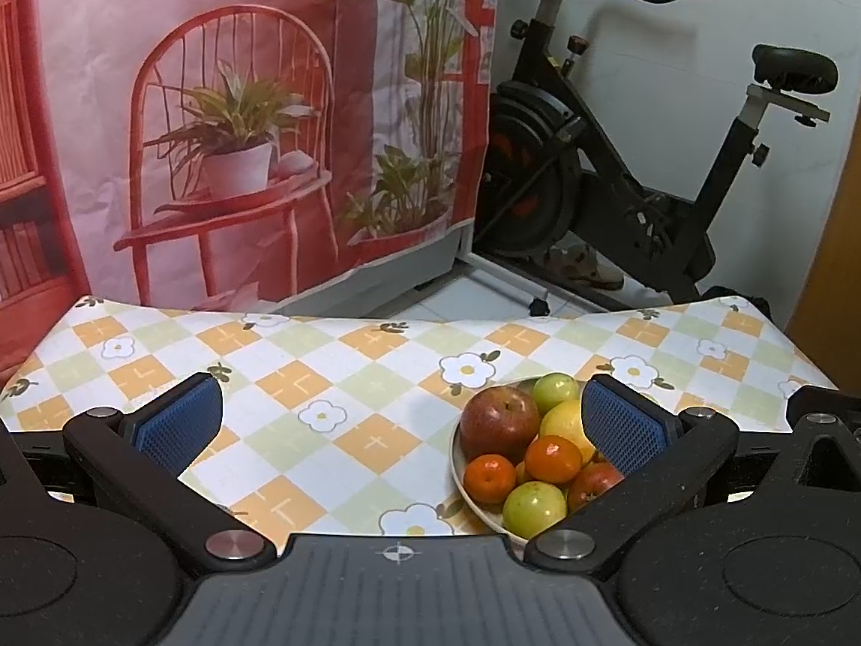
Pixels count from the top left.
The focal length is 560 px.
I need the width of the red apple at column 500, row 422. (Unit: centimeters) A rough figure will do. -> It's about 6 cm across.
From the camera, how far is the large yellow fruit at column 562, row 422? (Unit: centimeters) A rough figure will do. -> The large yellow fruit at column 562, row 422 sits about 42 cm away.
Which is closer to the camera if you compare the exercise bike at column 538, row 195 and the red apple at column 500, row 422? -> It's the red apple.
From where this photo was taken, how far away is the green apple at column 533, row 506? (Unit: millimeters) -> The depth is 357 mm.
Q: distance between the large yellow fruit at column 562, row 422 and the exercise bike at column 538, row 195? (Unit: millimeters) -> Approximately 1135 mm.
